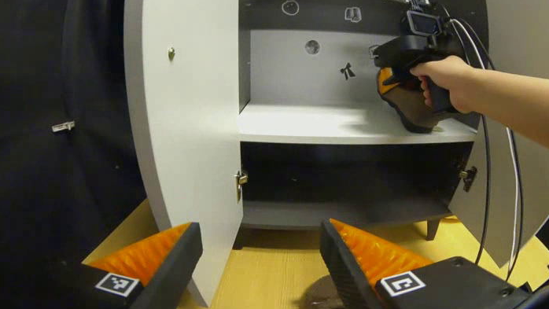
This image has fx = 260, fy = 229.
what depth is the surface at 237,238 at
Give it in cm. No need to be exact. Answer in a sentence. The surface at 237,238 has a depth from the camera of 54 cm.
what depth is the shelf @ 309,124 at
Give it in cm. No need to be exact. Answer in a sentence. The shelf @ 309,124 has a depth from the camera of 46 cm.
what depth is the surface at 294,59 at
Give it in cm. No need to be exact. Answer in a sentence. The surface at 294,59 has a depth from the camera of 59 cm.
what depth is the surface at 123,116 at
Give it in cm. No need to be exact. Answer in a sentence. The surface at 123,116 has a depth from the camera of 82 cm.
